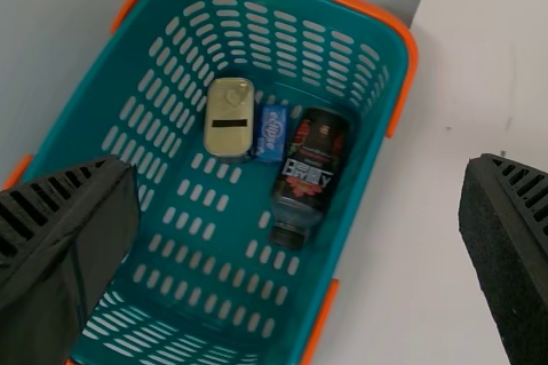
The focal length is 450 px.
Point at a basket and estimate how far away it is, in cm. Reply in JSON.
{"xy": [207, 320], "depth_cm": 49.6}
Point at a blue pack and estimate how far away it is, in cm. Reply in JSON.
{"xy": [274, 117], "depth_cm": 56.7}
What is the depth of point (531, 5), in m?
0.500
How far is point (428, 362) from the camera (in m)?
0.371
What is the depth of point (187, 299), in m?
0.505
